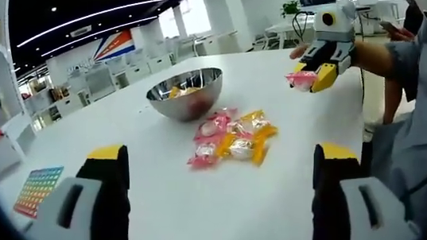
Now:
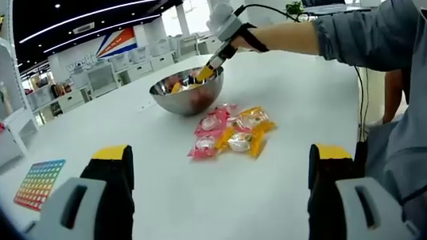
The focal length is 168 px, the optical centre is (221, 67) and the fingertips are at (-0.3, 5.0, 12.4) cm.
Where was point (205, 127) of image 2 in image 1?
[204, 133]
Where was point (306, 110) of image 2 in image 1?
[309, 113]
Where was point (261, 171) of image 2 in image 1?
[264, 178]
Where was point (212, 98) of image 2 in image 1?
[211, 102]
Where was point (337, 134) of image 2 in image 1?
[341, 136]
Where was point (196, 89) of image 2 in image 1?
[194, 93]
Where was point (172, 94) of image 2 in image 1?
[170, 99]
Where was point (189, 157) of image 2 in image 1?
[189, 165]
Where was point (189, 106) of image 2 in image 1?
[187, 111]
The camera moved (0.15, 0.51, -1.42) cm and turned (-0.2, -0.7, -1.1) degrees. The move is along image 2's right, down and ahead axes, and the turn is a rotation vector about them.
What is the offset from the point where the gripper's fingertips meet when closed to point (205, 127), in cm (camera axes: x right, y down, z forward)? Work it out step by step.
In image 1: (204, 133)
Lens distortion: small
Without the rotation = (204, 133) rotated by (0.2, 0.7, 1.1) degrees = (205, 132)
Parallax in y = 132 - 127 = 5 px, too small to triangulate
Depth ≈ 32.1 cm
Right of the camera ≈ -3.3 cm
Down from the camera ≈ 12.0 cm
Offset = (right, down, depth) - fingertips = (-3.3, 12.0, 32.1) - (-0.3, 5.0, 12.4) = (-3.0, 7.0, 19.7) cm
Between the fingers? no
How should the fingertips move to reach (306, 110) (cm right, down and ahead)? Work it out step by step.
In image 1: (309, 113)
Lens distortion: too large to triangulate
Depth ≈ 30.3 cm
Right of the camera ≈ 17.3 cm
Down from the camera ≈ 8.8 cm
Offset = (right, down, depth) - fingertips = (17.3, 8.8, 30.3) - (-0.3, 5.0, 12.4) = (17.6, 3.8, 17.9) cm
Between the fingers? no
